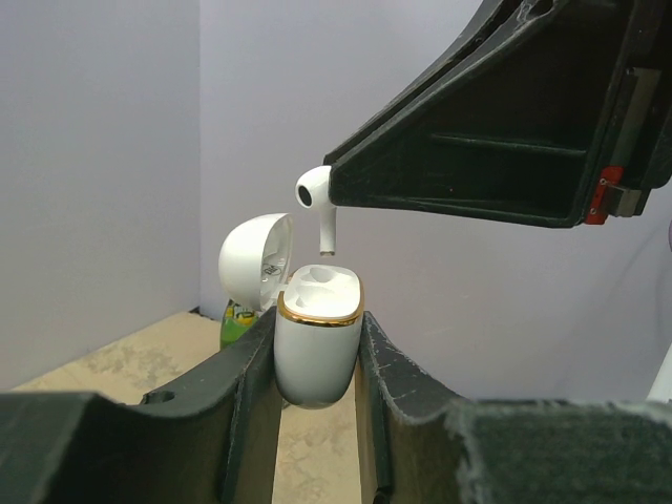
pixel [356, 249] z-depth = 74.7 centimeters.
nearer to lens (pixel [227, 387] / pixel [580, 202]) = Pixel [227, 387].
pixel [218, 324] camera range = 85.3 centimeters.
